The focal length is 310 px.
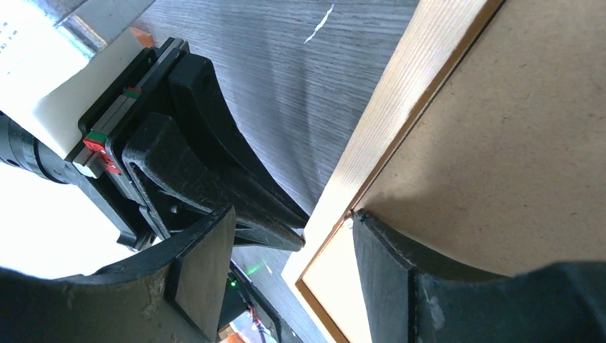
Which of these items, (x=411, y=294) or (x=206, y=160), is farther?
(x=206, y=160)

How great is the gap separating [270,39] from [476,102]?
114mm

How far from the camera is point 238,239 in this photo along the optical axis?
0.644 feet

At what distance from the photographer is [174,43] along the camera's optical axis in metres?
0.149

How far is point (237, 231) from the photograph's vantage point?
18.6 cm

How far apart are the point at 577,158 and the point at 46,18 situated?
0.452 ft

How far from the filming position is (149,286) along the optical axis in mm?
64

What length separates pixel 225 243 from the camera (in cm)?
13.0

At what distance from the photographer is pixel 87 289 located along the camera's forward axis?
46 mm

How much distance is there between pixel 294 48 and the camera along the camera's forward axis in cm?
15.1

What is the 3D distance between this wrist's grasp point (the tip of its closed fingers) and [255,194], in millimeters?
32

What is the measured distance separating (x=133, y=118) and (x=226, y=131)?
0.047 metres

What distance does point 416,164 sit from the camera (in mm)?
109

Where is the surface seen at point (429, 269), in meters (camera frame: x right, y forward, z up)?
(0.031, 0.074, -0.023)

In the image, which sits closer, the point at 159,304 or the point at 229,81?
the point at 159,304

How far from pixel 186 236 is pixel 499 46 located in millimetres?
104

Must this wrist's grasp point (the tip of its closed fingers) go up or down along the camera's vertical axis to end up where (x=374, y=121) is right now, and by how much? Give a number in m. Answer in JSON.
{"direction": "up", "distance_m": 0.037}

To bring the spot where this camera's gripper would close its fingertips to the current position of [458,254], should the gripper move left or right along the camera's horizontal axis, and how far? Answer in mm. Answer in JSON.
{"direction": "right", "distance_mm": 62}

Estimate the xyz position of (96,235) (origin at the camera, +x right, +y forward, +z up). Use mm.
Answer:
(-416, 629, -123)

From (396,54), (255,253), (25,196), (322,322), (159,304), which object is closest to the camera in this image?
(159,304)

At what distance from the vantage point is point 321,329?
244mm

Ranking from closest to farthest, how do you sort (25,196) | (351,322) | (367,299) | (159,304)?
(159,304), (367,299), (351,322), (25,196)

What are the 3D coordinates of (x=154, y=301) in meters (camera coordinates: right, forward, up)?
(-0.031, 0.067, -0.027)

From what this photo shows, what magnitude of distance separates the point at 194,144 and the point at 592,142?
150 mm

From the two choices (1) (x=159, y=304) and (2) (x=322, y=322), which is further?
(2) (x=322, y=322)

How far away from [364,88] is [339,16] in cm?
2.9

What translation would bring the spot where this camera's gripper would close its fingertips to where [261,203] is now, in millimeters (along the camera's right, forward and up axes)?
(-18, 25, 2)
